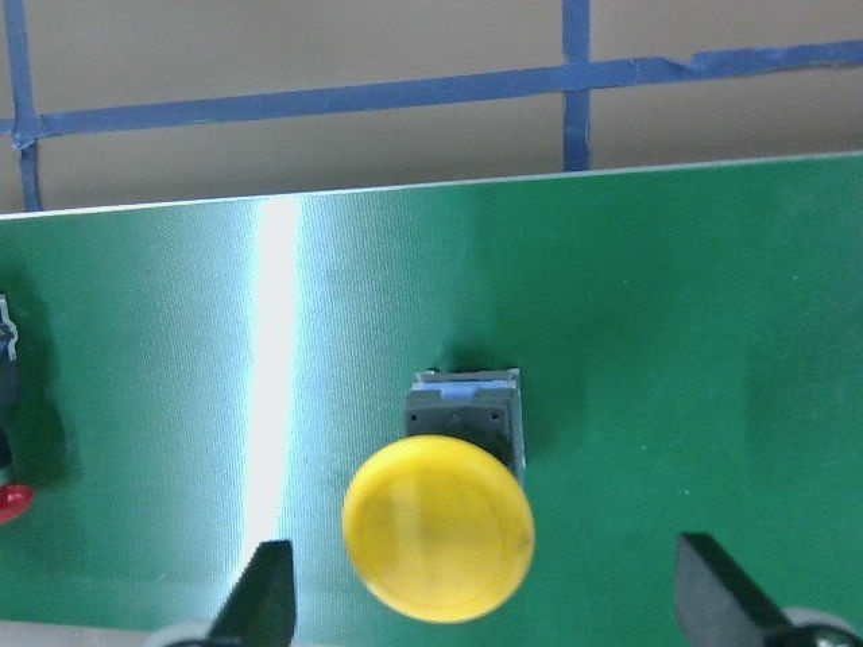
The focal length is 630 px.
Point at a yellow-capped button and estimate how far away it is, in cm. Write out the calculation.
Location: (436, 519)
Edge pixels: (343, 529), (533, 529)
Size in pixels = 533 - 343 = 190 px
Actual size: about 4.8 cm
Distance from the camera = focal length * actual size / size in pixels = 630 * 4.8 / 190 = 15.9 cm
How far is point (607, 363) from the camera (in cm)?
18.4
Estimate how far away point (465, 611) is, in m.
0.154
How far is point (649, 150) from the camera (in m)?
0.237
